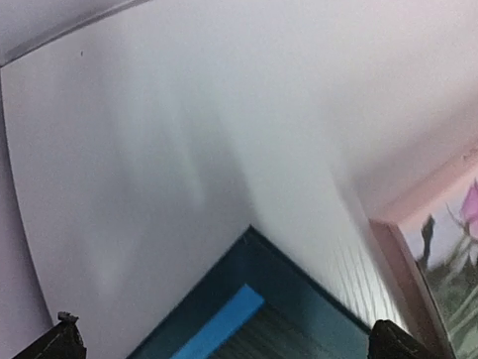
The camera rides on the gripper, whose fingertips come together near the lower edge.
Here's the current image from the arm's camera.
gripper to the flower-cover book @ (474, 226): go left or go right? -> Right.
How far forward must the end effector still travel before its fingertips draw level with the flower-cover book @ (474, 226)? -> 5 cm.
